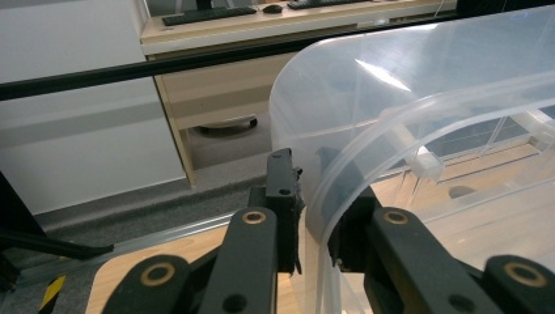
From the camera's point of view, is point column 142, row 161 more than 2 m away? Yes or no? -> No
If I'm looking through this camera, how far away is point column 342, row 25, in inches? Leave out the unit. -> 49.3
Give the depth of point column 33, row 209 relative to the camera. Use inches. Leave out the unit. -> 49.3
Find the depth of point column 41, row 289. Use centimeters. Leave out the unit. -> 102.5
